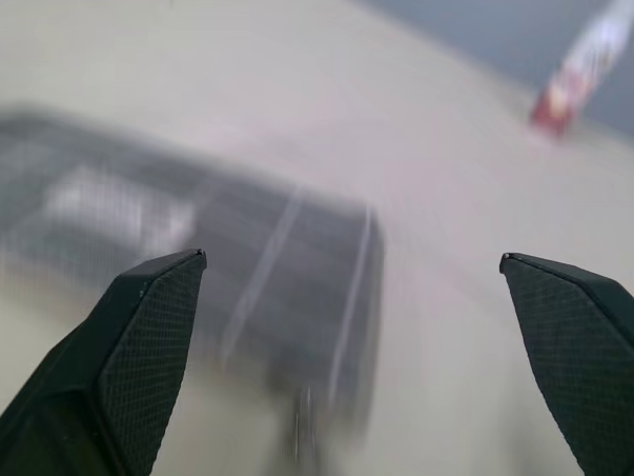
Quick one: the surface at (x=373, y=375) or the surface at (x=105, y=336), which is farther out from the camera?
The surface at (x=373, y=375)

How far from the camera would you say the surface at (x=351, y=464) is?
0.131 metres

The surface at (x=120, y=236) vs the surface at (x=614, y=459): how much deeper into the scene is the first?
0.100 metres

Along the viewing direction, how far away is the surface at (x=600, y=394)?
0.068 metres

